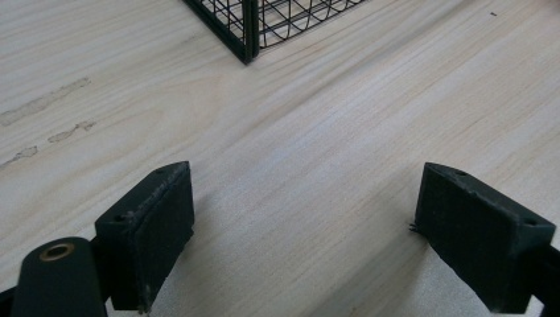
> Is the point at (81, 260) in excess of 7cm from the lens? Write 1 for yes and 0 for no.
0
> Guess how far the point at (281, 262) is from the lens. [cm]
I'd say 10.1cm.
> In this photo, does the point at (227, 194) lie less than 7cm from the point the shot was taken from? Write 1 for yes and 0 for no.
0
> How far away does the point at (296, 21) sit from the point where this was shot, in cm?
Roughly 16.0cm from the viewpoint.
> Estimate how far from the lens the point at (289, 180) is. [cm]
Estimated at 11.6cm.
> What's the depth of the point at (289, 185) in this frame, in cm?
About 11.5cm from the camera.
